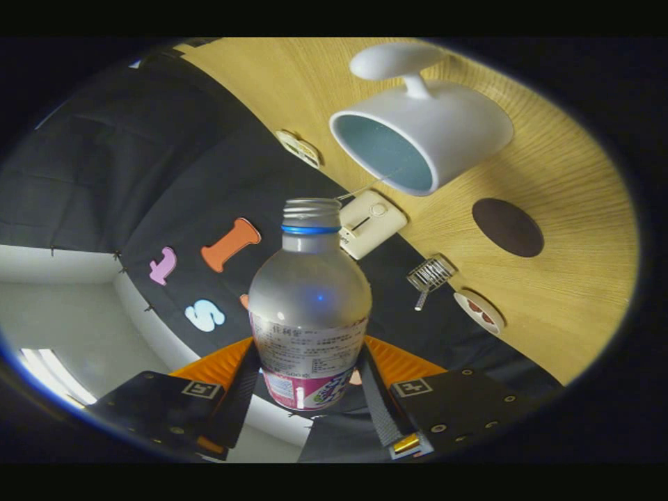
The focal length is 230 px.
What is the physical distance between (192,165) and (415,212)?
921 millimetres

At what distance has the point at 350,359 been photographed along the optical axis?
11.3 cm

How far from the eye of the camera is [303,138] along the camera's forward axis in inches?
19.72

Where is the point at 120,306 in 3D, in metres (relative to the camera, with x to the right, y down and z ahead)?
(-1.773, 0.530, 1.221)

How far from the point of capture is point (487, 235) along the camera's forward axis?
27.1cm

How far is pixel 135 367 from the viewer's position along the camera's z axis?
3.268ft

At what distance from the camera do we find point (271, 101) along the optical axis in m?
0.383

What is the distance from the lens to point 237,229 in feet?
2.703

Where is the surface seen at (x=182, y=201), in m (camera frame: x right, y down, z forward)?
(-0.648, -0.258, 0.816)

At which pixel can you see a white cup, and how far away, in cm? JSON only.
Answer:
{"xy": [426, 132], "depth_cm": 9.2}

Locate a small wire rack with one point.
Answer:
(429, 275)

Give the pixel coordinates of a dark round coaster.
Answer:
[506,227]

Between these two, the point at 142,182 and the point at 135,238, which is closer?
the point at 142,182

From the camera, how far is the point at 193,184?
31.67 inches

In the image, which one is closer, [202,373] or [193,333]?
[202,373]

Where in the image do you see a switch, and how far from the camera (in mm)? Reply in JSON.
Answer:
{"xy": [371, 223], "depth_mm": 493}

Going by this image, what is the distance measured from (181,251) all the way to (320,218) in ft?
3.261

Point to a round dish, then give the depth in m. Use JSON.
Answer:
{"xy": [480, 312], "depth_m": 0.481}

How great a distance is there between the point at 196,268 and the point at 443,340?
1149 millimetres

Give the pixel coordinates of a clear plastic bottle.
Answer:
[309, 300]

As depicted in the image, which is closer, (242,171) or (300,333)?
(300,333)

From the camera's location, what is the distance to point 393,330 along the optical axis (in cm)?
86.0

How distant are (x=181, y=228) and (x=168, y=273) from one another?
266mm
